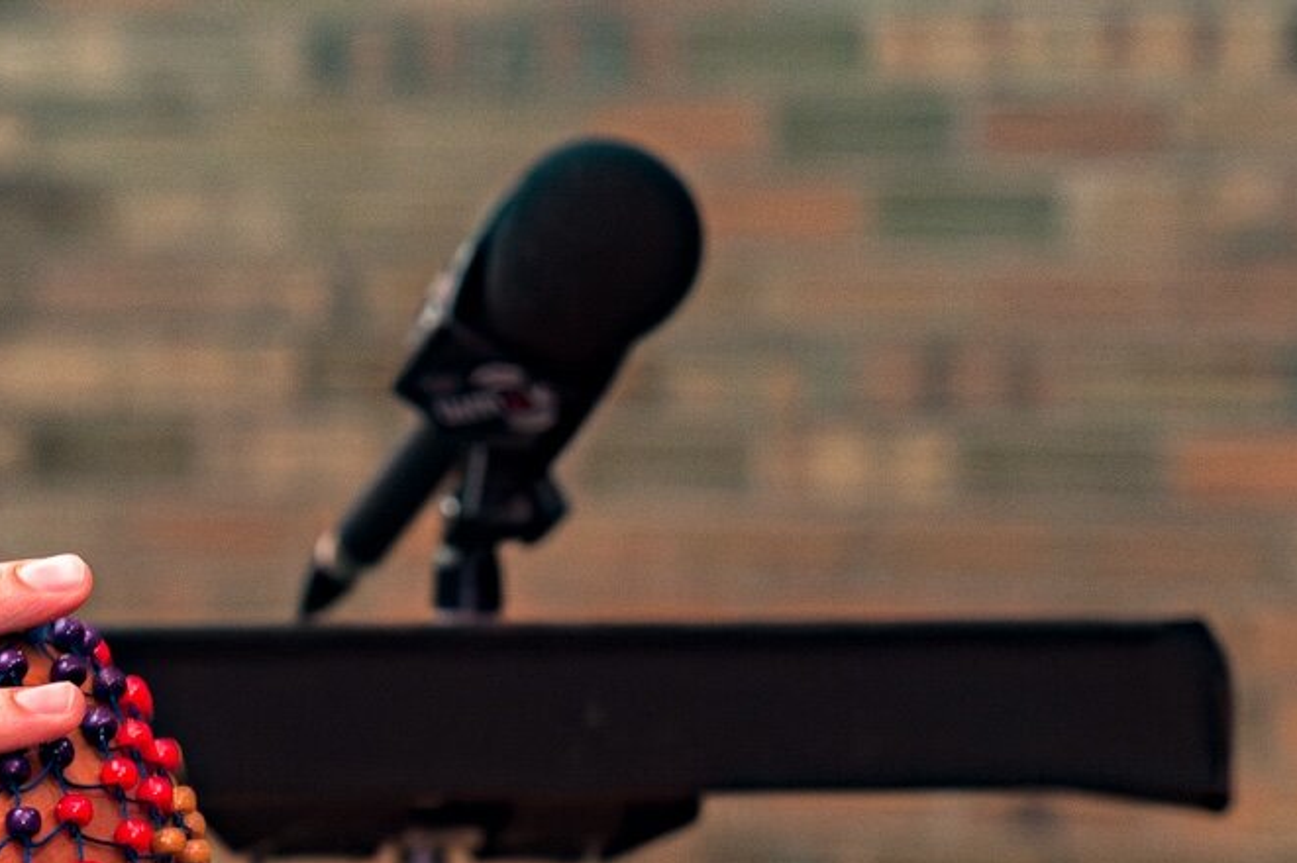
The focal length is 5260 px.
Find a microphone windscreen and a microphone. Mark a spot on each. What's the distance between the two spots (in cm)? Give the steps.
Microphone windscreen: pixel (589, 255), depth ~ 142.5 cm
Microphone: pixel (522, 346), depth ~ 144.6 cm
Gap across the image ~ 2.7 cm
Depth gap = 144.6 - 142.5 = 2.1 cm
Total distance = sqrt(gap across the image**2 + depth gap**2) = sqrt(2.7**2 + 2.1**2) = 3.4 cm
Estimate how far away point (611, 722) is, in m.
1.34
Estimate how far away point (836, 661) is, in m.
1.33
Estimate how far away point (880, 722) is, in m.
1.33
